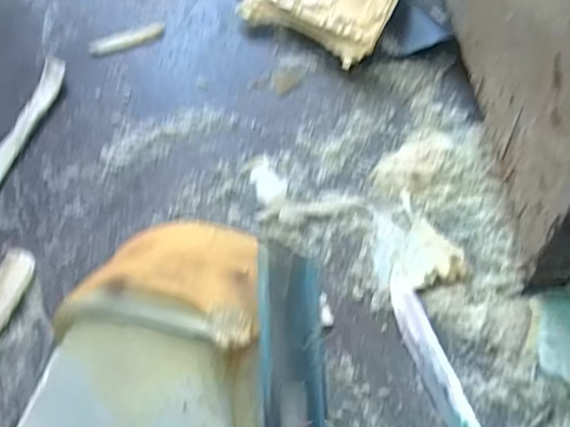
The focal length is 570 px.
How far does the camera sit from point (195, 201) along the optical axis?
60.9 cm

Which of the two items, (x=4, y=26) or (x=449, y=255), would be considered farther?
(x=4, y=26)

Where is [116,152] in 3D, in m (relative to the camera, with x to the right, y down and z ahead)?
(-0.193, -0.070, 0.643)

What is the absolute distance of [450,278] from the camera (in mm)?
548

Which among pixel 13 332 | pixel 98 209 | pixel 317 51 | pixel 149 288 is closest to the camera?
pixel 149 288

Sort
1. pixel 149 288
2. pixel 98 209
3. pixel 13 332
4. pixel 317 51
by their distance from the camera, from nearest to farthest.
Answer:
pixel 149 288
pixel 13 332
pixel 98 209
pixel 317 51

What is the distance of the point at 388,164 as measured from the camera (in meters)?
0.615

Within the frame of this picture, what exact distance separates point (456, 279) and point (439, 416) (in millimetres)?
126

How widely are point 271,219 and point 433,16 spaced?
13.24 inches

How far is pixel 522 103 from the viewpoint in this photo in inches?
19.14

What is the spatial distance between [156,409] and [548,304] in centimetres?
37.2

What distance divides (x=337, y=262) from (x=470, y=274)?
0.424 feet

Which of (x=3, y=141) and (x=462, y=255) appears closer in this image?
(x=462, y=255)

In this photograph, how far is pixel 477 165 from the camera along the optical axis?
0.606 metres

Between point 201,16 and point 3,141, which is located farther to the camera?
point 201,16

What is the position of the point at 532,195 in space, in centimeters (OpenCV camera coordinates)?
(20.9, -1.6, 48.4)

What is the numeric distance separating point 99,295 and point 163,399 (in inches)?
3.02

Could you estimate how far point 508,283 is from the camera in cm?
54.4

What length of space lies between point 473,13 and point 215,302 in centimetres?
41.5

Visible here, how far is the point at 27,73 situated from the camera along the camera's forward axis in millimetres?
694

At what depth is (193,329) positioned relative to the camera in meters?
0.351

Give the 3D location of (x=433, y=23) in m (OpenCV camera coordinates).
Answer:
(0.181, -0.232, 0.691)

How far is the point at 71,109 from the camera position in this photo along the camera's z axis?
672 mm
